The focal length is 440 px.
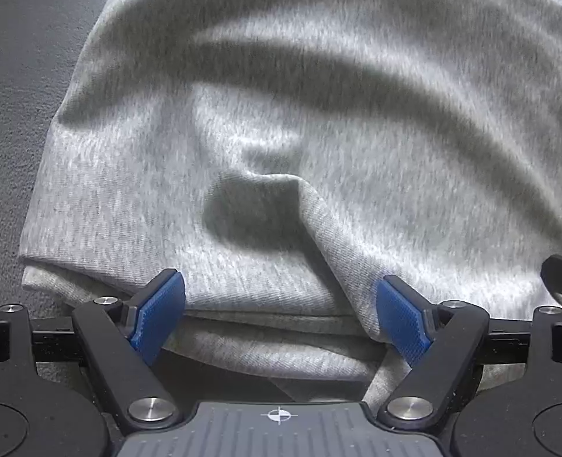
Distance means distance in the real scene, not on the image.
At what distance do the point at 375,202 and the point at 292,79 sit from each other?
0.228ft

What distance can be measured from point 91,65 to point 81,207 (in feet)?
0.233

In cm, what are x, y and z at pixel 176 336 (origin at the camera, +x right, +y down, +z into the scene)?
(-4.2, 4.4, 17.1)

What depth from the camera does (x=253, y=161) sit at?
18.3 centimetres

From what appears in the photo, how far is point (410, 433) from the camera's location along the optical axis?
0.197 feet

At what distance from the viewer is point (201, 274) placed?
0.556 ft

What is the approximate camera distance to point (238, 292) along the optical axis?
0.167m

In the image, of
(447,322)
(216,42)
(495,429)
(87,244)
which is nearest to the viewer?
(495,429)

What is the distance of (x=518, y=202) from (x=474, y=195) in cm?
2.7

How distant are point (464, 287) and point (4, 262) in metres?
0.222

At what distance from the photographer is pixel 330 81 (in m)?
0.201

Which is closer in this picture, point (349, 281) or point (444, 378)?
point (444, 378)

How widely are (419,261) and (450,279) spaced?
1.7cm

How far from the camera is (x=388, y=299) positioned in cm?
12.8

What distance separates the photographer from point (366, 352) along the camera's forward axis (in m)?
0.171

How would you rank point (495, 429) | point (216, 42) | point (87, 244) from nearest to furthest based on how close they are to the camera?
point (495, 429) < point (87, 244) < point (216, 42)

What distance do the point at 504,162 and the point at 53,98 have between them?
24.5 centimetres

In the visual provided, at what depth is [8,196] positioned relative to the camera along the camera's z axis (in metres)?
0.198

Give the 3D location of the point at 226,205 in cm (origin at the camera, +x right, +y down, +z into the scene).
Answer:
(-2.2, -0.9, 17.9)

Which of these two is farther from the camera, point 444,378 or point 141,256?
point 141,256

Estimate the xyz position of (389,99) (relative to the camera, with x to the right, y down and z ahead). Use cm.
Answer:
(5.3, -6.2, 20.3)

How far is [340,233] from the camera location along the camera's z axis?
172 mm
